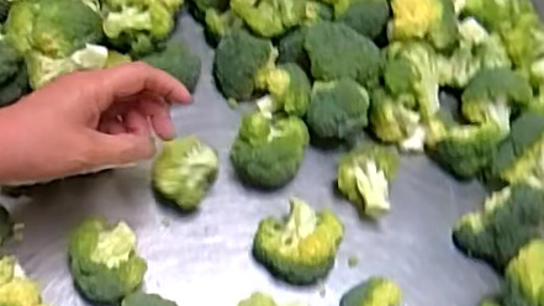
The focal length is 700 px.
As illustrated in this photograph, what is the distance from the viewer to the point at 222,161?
56.7cm

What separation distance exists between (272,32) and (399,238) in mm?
189

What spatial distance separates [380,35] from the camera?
613 mm

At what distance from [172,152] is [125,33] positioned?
0.108 meters

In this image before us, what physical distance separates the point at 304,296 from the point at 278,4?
22.8 cm

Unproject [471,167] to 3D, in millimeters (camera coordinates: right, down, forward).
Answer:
(152, 10, 560)

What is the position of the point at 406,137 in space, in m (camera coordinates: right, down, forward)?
(0.106, -0.013, 0.577)

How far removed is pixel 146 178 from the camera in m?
0.547

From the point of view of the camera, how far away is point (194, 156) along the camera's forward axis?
516mm

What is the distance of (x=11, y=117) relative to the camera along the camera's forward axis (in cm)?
40.9

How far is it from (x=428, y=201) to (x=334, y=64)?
0.427 ft

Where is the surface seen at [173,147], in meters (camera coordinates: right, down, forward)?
(-0.073, -0.004, 0.515)

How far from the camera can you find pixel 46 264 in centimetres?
49.9

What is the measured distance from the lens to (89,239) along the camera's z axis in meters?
0.474

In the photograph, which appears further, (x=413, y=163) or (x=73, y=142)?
(x=413, y=163)

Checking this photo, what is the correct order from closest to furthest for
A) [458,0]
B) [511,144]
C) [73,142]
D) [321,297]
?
1. [73,142]
2. [321,297]
3. [511,144]
4. [458,0]

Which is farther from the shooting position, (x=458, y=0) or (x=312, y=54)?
(x=458, y=0)

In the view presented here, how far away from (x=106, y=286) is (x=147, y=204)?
9.2 centimetres

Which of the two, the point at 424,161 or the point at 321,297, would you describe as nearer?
the point at 321,297

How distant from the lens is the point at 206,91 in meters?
0.595

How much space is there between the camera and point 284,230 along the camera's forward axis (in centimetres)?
51.1

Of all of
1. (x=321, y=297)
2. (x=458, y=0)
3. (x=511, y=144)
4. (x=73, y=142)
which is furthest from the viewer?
(x=458, y=0)

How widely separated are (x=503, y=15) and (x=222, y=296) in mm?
345
